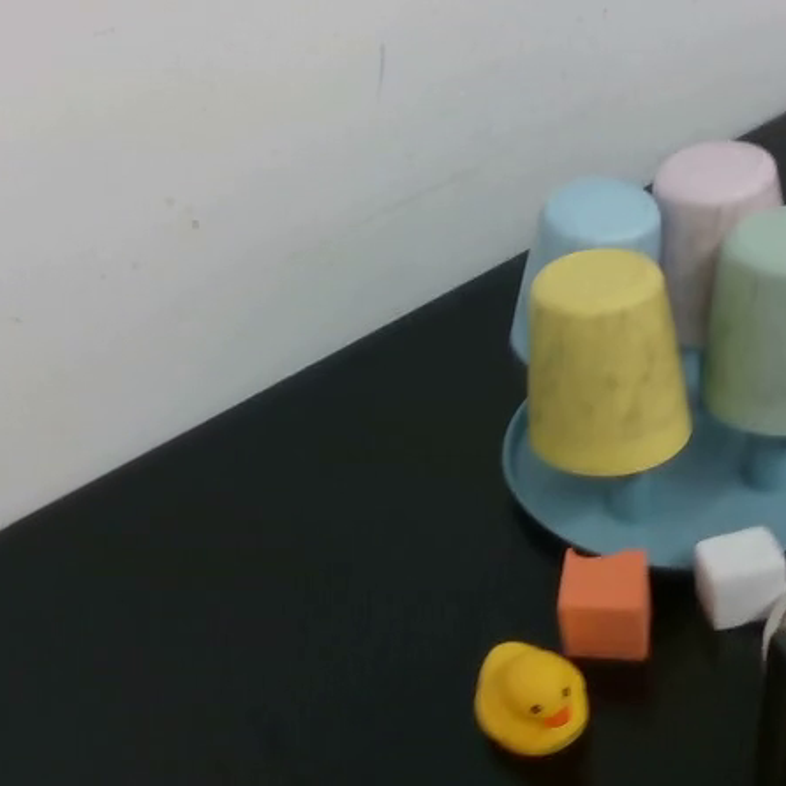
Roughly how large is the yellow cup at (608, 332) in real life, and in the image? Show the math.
Real span ≈ 10.6 cm
Opposite edges: (608, 251), (608, 474)
Span in the image = 474 − 251 = 223 px
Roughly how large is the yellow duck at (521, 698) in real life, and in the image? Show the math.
Real span ≈ 5.0 cm
Opposite edges: (479, 684), (587, 720)
Span in the image = √((587 − 479)² + (720 − 684)²) = 114 px
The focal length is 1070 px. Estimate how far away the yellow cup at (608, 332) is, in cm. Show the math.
Depth = focal length × real span / span in the image = 1070 × 10.6 / 223 = 50.9 cm
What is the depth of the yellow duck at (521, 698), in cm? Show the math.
Depth = focal length × real span / span in the image = 1070 × 5.0 / 114 = 46.9 cm
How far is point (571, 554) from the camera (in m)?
0.52
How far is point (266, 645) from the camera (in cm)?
54.5
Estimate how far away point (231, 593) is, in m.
0.58
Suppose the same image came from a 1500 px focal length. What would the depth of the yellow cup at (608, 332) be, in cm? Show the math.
Depth = focal length × real span / span in the image = 1500 × 10.6 / 223 = 71.3 cm
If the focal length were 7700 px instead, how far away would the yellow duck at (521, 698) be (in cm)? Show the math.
Depth = focal length × real span / span in the image = 7700 × 5.0 / 114 = 337.7 cm
